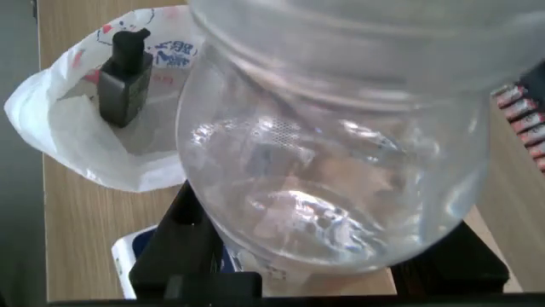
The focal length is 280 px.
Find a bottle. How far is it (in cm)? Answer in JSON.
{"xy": [125, 71], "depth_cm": 33.4}
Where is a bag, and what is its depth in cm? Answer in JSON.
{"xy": [125, 158], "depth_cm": 36.6}
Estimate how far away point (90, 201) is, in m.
0.35
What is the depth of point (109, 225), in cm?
35.2
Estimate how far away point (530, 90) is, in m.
0.66
